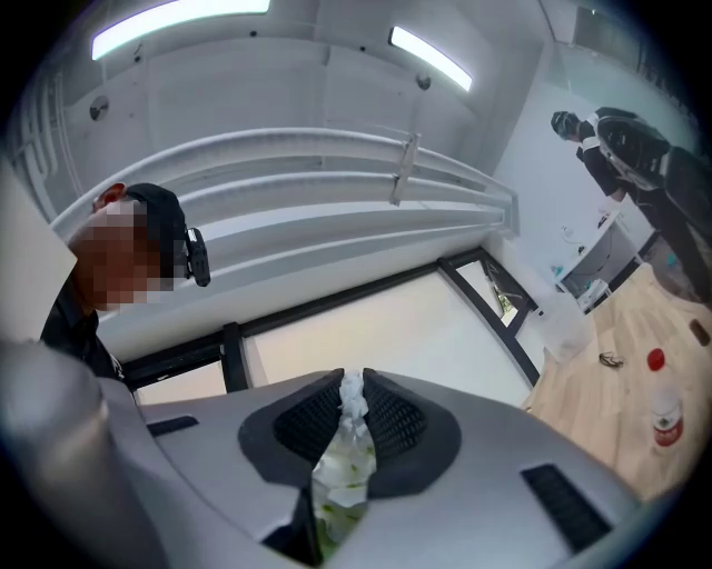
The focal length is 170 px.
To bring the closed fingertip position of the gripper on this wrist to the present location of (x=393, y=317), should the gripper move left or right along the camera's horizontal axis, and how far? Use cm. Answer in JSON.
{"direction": "right", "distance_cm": 23.8}

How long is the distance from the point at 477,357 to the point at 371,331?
68.9cm

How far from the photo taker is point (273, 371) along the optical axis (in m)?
0.680

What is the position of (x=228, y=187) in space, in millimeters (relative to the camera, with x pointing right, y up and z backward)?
(-457, 353, -488)

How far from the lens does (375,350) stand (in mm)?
801

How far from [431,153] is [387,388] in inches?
42.53

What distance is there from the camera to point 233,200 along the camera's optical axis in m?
0.521

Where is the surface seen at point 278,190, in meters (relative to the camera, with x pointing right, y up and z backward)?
(-0.291, 0.364, -0.583)

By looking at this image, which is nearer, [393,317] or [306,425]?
[306,425]

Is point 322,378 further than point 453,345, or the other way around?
point 453,345

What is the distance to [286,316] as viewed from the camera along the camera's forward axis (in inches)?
32.33

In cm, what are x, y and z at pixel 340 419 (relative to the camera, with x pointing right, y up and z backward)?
(-0.7, -8.7, -8.9)

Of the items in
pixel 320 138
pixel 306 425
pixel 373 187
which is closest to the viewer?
pixel 306 425

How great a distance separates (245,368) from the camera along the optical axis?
0.632 m

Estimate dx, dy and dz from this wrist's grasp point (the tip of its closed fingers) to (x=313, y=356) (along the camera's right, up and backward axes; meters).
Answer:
(-0.179, -0.297, -0.643)

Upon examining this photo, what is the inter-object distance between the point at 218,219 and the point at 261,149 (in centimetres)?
31.4

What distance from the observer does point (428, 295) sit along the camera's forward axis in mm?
1053

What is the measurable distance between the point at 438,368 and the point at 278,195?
1.118m

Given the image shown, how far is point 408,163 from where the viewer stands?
2.372 feet

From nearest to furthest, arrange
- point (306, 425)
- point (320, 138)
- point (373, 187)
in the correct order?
point (306, 425), point (320, 138), point (373, 187)

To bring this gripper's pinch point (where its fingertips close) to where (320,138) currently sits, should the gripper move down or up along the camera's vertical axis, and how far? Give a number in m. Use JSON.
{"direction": "up", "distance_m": 0.592}

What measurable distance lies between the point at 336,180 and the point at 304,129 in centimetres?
24.6

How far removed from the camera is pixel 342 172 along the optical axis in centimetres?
66.1

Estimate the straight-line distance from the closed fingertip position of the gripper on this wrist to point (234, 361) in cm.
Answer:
79.2

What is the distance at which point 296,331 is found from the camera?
2.622 feet

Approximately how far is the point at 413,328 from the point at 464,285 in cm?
57.2
